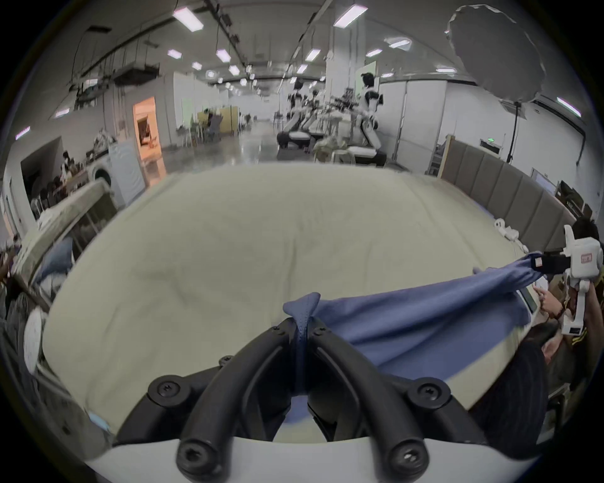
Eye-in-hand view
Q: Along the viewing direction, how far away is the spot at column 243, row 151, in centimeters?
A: Depth: 370.6 centimeters.
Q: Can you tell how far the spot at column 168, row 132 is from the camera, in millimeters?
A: I'd say 4525 millimeters.
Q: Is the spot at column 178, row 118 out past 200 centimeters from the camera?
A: yes
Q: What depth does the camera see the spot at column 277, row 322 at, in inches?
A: The depth is 10.0 inches.
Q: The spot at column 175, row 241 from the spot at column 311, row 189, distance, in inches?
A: Roughly 19.4 inches in a straight line.
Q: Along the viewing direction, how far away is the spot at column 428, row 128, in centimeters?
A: Roughly 199.8 centimeters from the viewpoint.
